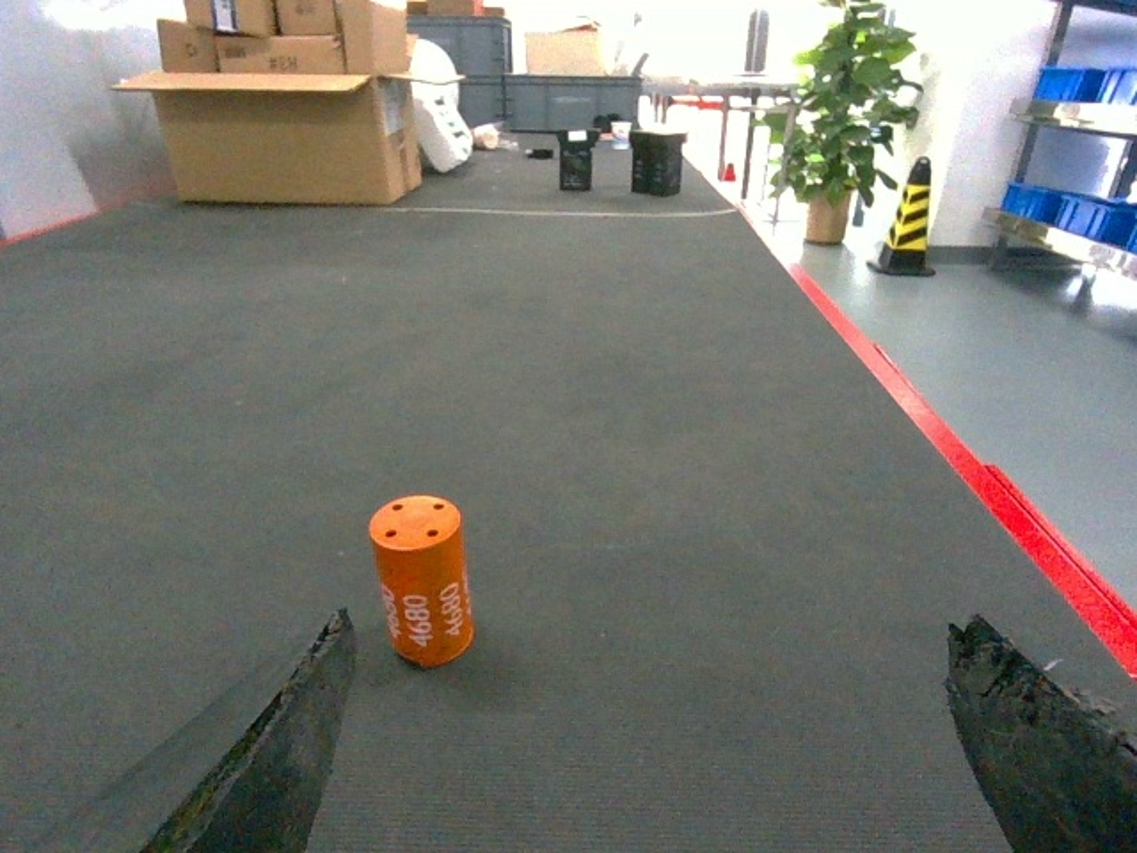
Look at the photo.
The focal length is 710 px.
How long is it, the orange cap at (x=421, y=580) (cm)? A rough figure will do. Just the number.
9
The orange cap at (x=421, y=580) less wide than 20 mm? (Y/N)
N
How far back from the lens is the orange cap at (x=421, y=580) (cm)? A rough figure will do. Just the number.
34
